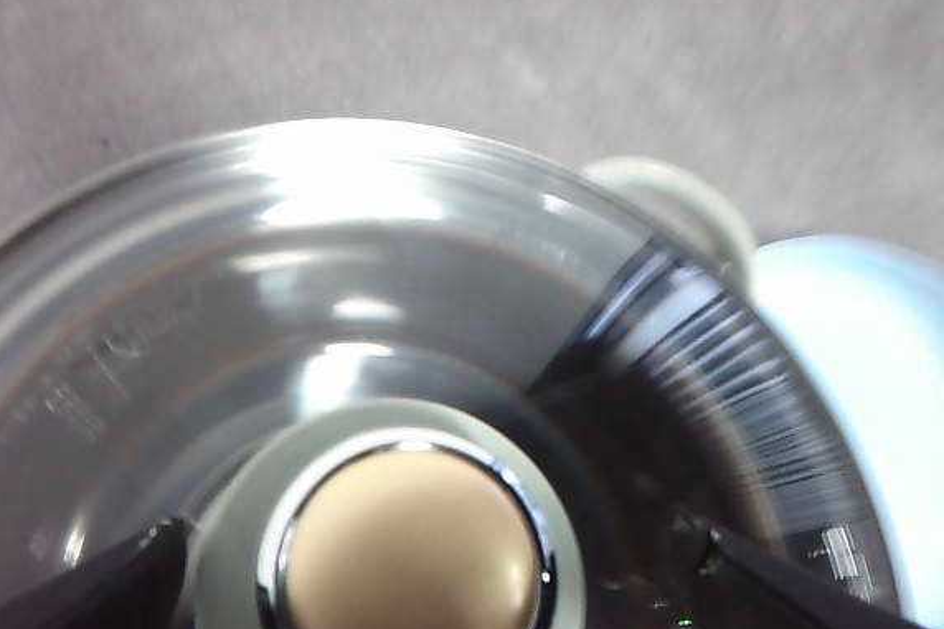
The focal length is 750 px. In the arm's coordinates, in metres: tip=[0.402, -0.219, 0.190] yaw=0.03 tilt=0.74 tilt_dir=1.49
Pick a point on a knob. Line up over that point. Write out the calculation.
Knob: at (408, 567)
Spot straight below the gripper: (427, 538)
Offset right in the image ≈ -0.004 m
Offset up in the image ≈ -0.007 m
Image right, in the arm's axes = (cos(yaw), sin(yaw)) = (cos(0.03), sin(0.03)) = (1.000, 0.030)
Image up, in the arm's axes = (-sin(yaw), cos(yaw)) = (-0.030, 1.000)
Move = offset right * image right + offset up * image up = -0.004 * (1.000, 0.030) + (-0.007) * (-0.030, 1.000) = (-0.004, -0.007) m
New position = tip + move = (0.402, -0.219) + (-0.004, -0.007) = (0.398, -0.226) m
Distance to move = sqrt((-0.004)^2 + (-0.007)^2) = 0.008 m
Lined up before moving (within 0.02 m)? 0.008 < 0.02, so yes
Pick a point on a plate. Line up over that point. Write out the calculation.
Plate: at (863, 370)
Spot straight below the gripper: (427, 538)
Offset right in the image ≈ 0.227 m
Offset up in the image ≈ 0.114 m
Image right, in the arm's axes = (cos(yaw), sin(yaw)) = (cos(0.03), sin(0.03)) = (1.000, 0.030)
Image up, in the arm's axes = (-sin(yaw), cos(yaw)) = (-0.030, 1.000)
Move = offset right * image right + offset up * image up = 0.227 * (1.000, 0.030) + 0.114 * (-0.030, 1.000) = (0.224, 0.121) m
New position = tip + move = (0.402, -0.219) + (0.224, 0.121) = (0.626, -0.098) m
Distance to move = sqrt(0.224^2 + 0.121^2) = 0.255 m
Lined up before moving (within 0.02 m)? 0.255 >= 0.02, so no
